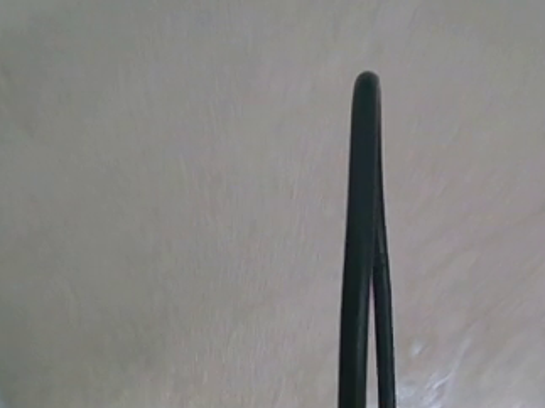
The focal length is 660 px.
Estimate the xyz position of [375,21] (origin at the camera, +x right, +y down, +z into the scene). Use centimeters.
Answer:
(3.1, -5.5, 19.9)

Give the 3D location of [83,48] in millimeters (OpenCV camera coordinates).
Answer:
(-47, -39, 176)

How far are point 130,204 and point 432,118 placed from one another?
3.61 inches

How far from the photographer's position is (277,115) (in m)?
0.185

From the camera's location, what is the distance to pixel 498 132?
202 millimetres

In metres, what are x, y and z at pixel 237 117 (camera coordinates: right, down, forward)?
(-0.009, -0.023, 0.182)

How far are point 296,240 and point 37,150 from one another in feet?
0.223

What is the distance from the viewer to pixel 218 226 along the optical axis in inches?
6.87

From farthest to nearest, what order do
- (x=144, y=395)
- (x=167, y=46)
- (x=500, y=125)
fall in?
(x=500, y=125) > (x=167, y=46) > (x=144, y=395)

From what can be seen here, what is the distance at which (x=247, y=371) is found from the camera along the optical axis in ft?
0.551

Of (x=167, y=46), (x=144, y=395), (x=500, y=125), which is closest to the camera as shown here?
(x=144, y=395)

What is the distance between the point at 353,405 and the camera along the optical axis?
0.076 m

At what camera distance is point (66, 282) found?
0.163 m

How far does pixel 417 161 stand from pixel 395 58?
0.105 ft

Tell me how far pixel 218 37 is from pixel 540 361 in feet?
0.437

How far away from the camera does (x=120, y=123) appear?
0.174 m

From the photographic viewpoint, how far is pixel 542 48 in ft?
0.699

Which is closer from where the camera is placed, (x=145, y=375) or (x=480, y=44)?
(x=145, y=375)

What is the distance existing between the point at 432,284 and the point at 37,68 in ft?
0.390

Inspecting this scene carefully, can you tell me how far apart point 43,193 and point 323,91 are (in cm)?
7.9

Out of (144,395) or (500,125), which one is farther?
(500,125)

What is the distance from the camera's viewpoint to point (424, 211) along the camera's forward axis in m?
0.190
